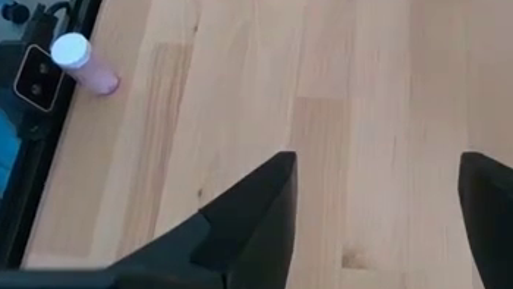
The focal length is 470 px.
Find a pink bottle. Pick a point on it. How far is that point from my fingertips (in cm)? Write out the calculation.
Where the fingertips would meet: pixel (372, 177), depth ≈ 10.9 cm
Pink bottle: pixel (72, 50), depth ≈ 34.2 cm
Forward = object depth - fingertip depth = 34.2 - 10.9 = 23.3 cm
Right of the fingertips ≈ -19.5 cm
Down from the fingertips ≈ -5.2 cm
Distance = √(forward² + right² + down²) = √(23.3² + (-19.5)² + (-5.2)²) = 30.8 cm
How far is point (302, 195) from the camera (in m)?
0.360
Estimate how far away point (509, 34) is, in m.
0.411
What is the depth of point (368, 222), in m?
0.351
